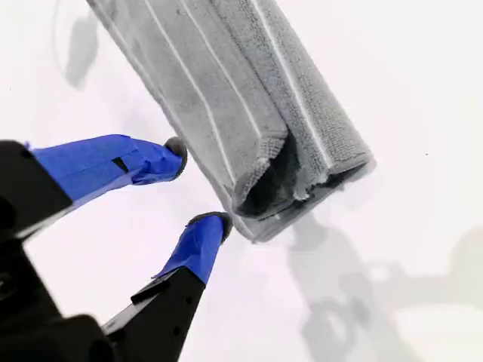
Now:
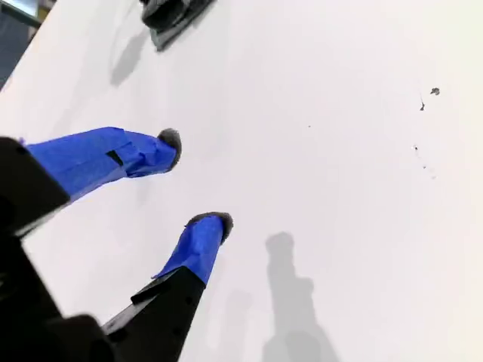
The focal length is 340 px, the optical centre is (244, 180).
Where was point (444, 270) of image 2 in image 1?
out of view
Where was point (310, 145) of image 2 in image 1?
[413, 174]
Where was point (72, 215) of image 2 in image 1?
[121, 286]
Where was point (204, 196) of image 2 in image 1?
[293, 244]
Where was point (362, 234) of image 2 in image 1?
out of view
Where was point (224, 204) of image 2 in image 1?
[323, 249]
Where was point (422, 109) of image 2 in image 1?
out of view
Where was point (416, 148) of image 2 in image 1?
out of view
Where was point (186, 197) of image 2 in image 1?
[268, 249]
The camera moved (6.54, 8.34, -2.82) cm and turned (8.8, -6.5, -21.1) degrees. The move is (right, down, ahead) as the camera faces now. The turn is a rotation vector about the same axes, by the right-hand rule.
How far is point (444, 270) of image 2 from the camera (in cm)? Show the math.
Same point in image 1: out of view, so can't triangulate
Depth by eye: about 14.6 cm
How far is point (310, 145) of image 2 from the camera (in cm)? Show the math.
Same point in image 1: (413, 174)
Lens distortion: small
Without the rotation = (413, 174) rotated by (-8.8, 6.5, 21.1) degrees = (448, 301)
Parallax in y = 301 - 145 = 156 px
Pixels from centre = 301 - 180 = 121 px
Depth = (focal length * move down - pixels from centre * move ahead) / parallax = (340 * 8.34 - 121 * (-2.82)) / 156 = (2835.6 - (-341.22)) / 156 = 3176.82 / 156 = 20.4 cm
